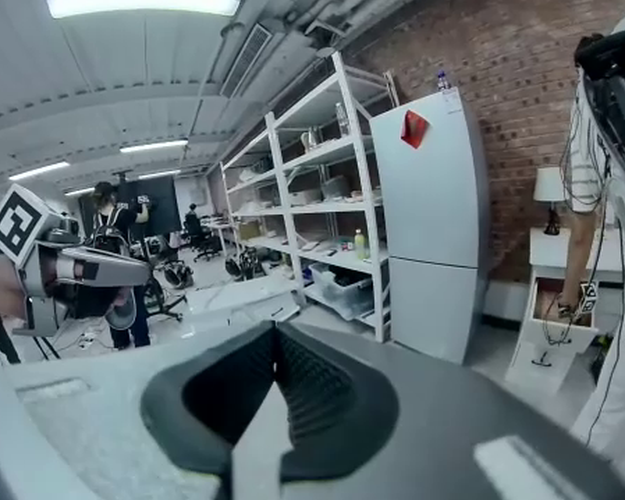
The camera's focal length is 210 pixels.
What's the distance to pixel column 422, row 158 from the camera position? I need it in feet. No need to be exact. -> 3 feet
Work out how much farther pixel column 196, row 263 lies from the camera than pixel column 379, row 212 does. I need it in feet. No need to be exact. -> 8 feet
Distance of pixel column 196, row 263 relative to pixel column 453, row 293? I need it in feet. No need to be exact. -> 16 feet
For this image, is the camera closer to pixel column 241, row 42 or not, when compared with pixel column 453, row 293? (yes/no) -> No
